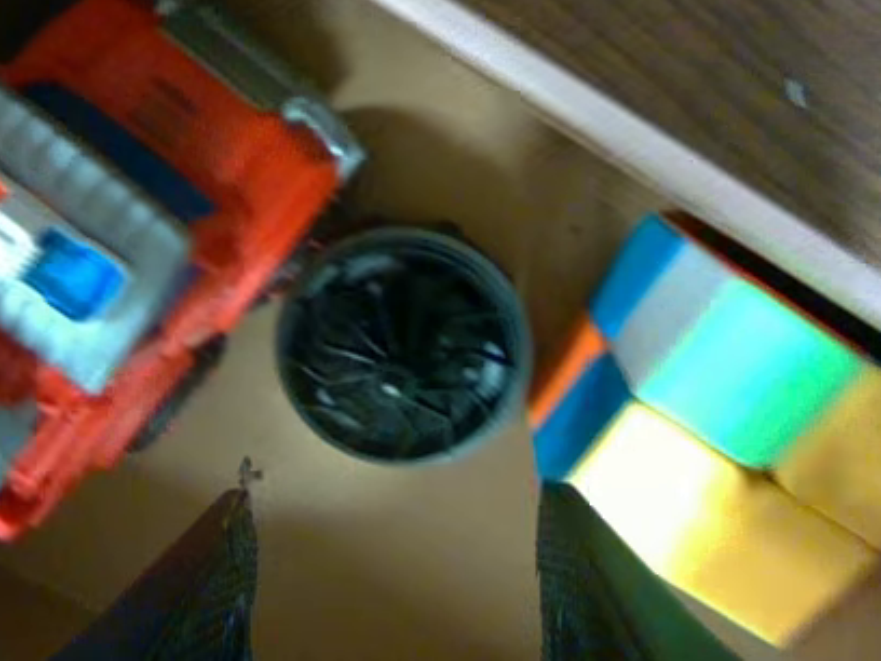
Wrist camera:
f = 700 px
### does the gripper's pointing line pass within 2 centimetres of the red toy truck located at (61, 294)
No.

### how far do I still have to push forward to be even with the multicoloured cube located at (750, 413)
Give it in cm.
1.9 centimetres.

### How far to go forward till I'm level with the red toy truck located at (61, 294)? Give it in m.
0.013 metres.

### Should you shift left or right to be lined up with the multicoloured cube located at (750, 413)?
Right.

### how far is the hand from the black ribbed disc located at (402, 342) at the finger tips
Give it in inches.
2.0 inches.

